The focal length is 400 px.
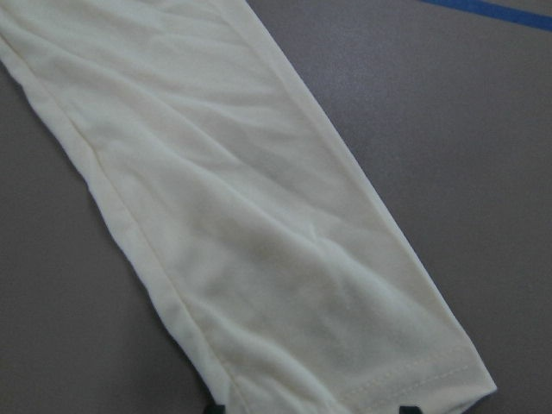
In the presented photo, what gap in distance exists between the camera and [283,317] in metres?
0.166

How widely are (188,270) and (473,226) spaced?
13.0 centimetres

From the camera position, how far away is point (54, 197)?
177mm

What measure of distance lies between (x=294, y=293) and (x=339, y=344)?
0.090 ft

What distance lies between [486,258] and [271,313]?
0.100 meters

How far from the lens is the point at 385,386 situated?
159mm

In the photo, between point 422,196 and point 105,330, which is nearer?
point 105,330

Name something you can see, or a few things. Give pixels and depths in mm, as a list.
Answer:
- cuff [423, 381]: 161 mm

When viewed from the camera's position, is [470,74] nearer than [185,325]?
No

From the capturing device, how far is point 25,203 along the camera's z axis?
0.575 ft

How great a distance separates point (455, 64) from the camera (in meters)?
0.211

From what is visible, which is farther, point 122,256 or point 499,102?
point 499,102

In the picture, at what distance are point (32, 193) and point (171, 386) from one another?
10.4cm

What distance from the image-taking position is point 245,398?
0.155 metres

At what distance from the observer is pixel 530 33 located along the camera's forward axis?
220 millimetres

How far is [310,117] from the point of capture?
19.6 cm

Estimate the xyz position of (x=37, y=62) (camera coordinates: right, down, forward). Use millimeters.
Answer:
(-119, -71, 198)

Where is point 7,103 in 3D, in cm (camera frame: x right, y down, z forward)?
(-12.9, -4.9, 19.1)
